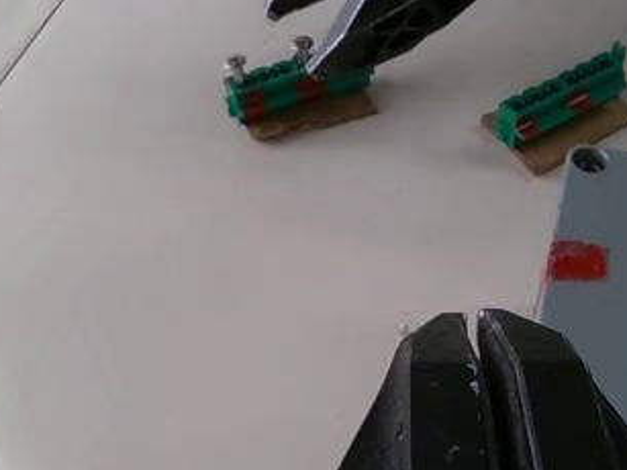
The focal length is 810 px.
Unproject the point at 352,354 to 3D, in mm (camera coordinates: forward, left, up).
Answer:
(210, -10, -31)

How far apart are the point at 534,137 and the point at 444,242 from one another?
1.86 inches

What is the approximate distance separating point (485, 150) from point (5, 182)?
152mm

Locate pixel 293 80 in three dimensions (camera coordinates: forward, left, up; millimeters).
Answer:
(256, 6, 48)

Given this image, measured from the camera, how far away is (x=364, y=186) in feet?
0.811

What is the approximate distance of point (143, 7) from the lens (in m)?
0.316

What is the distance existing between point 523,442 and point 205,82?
23.5 centimetres

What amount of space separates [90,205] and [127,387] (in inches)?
2.67

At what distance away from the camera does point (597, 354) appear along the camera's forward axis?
0.141 meters

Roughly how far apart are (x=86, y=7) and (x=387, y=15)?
0.144 m

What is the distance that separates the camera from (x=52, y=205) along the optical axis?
10.12 inches

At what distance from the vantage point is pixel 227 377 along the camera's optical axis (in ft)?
0.686

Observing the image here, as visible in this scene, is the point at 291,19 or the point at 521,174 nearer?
the point at 521,174

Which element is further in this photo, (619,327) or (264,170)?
(264,170)

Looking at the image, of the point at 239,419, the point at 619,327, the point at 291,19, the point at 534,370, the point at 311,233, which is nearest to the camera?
the point at 534,370

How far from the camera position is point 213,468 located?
0.634 ft

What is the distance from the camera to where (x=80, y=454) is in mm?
200

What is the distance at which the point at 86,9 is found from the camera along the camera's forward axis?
1.048 feet

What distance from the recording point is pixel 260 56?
0.951 ft

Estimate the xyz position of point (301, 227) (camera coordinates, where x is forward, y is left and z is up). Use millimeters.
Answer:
(239, 3, 2)

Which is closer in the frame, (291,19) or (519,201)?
(519,201)

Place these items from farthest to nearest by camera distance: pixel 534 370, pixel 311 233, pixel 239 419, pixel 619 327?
pixel 311 233
pixel 239 419
pixel 619 327
pixel 534 370

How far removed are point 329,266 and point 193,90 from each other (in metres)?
0.091
